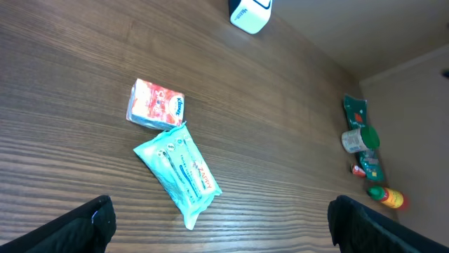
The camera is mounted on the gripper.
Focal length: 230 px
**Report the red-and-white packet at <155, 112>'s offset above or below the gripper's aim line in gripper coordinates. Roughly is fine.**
4 centimeters down

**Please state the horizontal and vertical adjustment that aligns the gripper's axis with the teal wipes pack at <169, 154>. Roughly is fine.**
7 centimeters left, 9 centimeters down

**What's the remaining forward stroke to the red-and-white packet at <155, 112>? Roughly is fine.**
Approx. 21 centimeters

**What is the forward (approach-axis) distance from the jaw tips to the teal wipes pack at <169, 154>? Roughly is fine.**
Approx. 18 centimeters

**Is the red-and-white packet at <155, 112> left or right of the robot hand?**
Left

